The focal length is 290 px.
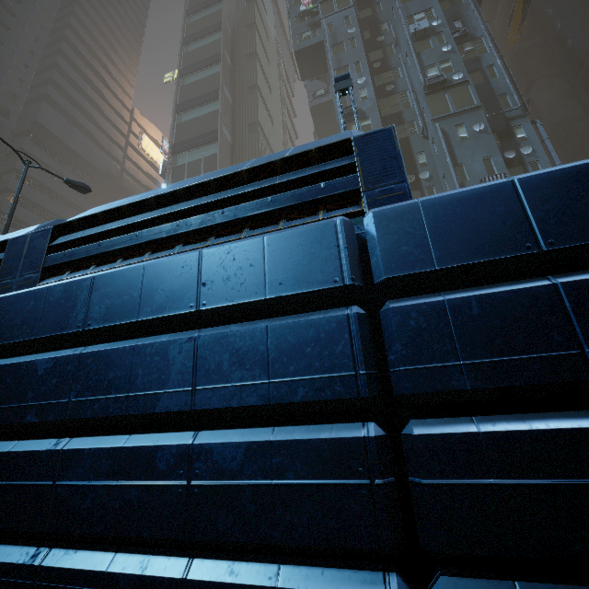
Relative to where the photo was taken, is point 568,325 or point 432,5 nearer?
point 568,325

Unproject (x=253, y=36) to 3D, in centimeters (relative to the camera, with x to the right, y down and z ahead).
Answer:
(-528, -3331, 3800)

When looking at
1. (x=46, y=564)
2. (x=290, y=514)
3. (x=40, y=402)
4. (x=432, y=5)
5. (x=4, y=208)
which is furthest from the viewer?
(x=4, y=208)

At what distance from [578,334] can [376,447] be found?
5.19 ft

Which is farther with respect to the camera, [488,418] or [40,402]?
[40,402]

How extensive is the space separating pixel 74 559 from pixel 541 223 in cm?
482

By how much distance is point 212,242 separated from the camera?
12.5 ft

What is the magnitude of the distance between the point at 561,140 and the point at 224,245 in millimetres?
40844

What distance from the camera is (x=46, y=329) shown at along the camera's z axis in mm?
3541

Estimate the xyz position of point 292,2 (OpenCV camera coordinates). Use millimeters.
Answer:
(-243, -30804, 31047)

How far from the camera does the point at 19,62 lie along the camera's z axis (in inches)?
1555

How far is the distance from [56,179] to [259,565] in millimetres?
51209

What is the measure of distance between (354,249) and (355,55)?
92.9 feet

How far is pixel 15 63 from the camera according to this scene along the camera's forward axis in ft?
128

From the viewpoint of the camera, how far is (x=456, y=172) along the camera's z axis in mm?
17844

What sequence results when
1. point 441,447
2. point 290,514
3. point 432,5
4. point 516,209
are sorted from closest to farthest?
1. point 441,447
2. point 290,514
3. point 516,209
4. point 432,5

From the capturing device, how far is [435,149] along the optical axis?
19.8m

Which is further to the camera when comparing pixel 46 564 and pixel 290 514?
pixel 46 564

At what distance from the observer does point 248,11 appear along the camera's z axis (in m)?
40.2

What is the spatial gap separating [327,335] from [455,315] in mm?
1007

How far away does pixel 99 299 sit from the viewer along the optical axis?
3.44m

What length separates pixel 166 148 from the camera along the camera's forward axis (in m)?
62.1

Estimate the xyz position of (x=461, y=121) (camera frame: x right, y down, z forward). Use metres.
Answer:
(10.69, -11.04, 18.84)
